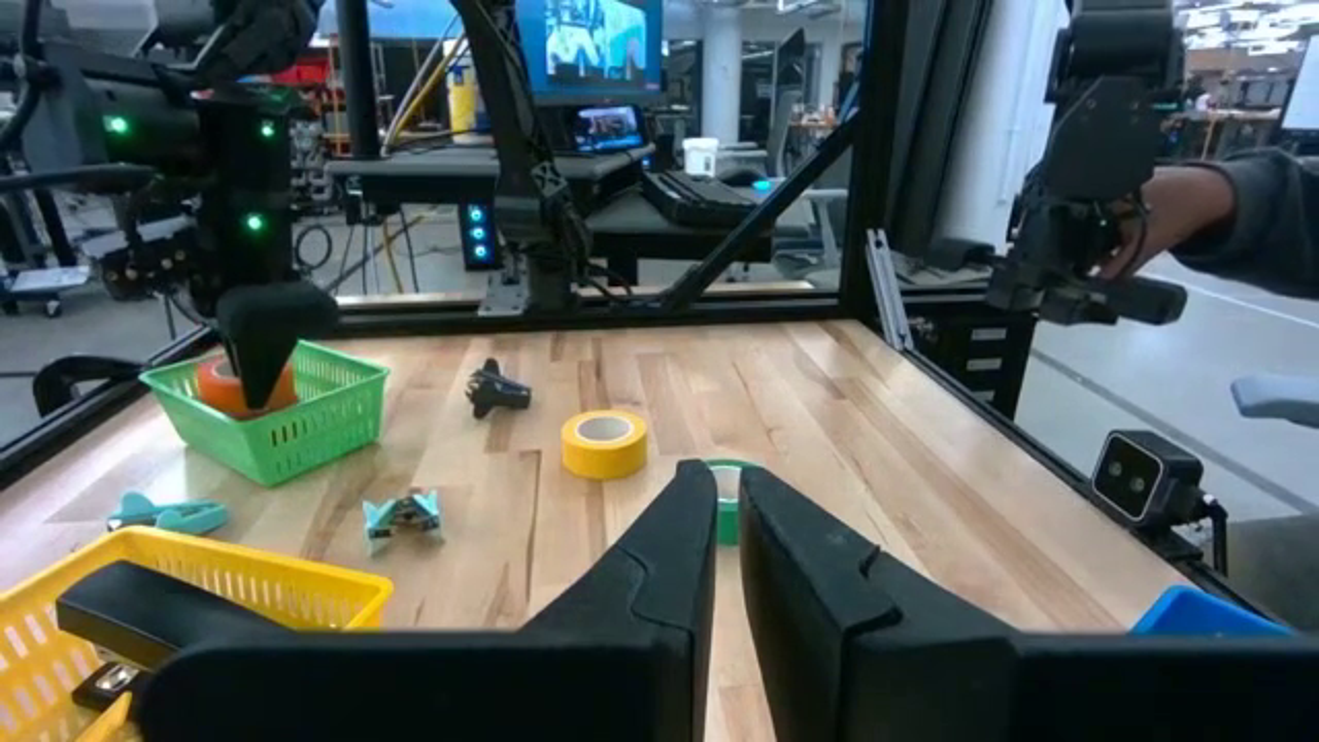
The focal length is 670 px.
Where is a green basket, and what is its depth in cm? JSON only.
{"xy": [295, 440], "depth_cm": 45.0}
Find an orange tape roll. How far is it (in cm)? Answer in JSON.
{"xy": [217, 380], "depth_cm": 46.4}
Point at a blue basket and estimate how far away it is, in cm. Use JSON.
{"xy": [1188, 615], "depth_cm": 25.5}
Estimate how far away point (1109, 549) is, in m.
0.400
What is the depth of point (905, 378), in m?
0.620
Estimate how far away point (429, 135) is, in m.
1.193
